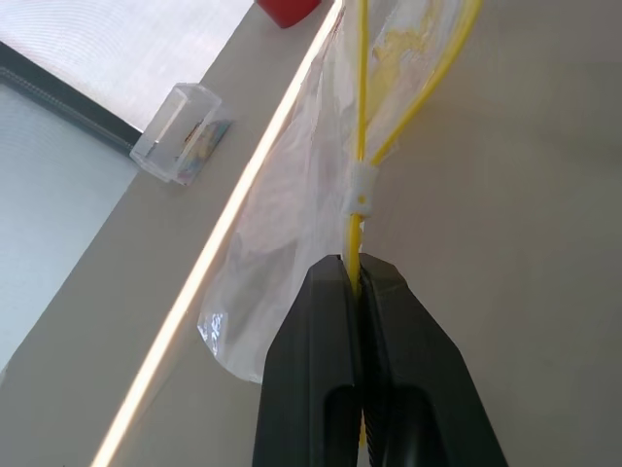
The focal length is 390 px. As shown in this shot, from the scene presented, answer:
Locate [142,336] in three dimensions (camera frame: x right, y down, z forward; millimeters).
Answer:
(-151, 90, 345)

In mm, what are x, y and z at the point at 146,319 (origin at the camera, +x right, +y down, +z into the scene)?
(-152, 77, 356)

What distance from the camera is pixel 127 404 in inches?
12.16

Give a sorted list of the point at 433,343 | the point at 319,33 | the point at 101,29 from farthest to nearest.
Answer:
the point at 101,29, the point at 319,33, the point at 433,343

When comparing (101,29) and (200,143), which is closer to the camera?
(200,143)

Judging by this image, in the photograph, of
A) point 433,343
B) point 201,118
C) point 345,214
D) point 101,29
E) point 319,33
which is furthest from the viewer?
point 101,29

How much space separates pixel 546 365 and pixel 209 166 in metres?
0.364

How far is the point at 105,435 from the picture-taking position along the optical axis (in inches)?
12.27

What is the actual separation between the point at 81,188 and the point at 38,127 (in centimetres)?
13.7

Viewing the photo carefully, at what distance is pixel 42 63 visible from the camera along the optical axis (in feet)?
2.386

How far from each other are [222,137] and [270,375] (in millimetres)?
395

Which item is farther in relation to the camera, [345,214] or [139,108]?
[139,108]

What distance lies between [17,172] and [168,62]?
37.7 cm

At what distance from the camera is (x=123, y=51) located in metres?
0.766

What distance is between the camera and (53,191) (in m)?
0.794

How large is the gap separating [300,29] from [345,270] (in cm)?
40.9

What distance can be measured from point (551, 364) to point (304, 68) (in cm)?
32.5

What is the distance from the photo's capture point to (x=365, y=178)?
0.287ft

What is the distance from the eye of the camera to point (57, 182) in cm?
79.2

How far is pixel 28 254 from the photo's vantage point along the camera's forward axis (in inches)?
31.62

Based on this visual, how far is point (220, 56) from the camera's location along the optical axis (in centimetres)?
59.9

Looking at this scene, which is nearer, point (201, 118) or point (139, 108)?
point (201, 118)

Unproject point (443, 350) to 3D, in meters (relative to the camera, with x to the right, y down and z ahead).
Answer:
(0.023, 0.020, 0.066)
